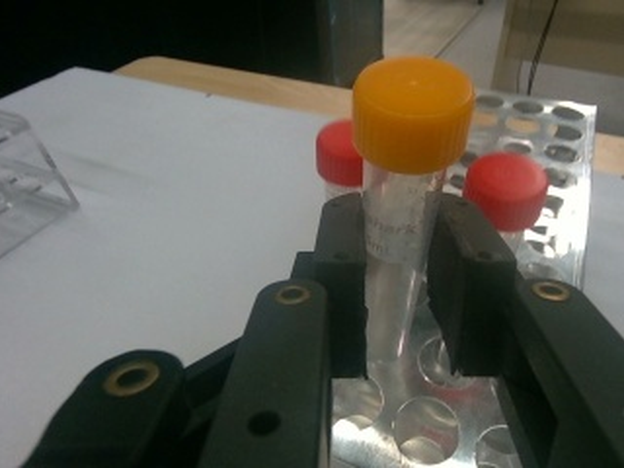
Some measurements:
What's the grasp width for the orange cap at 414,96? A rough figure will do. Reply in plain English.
Roughly 18 mm.
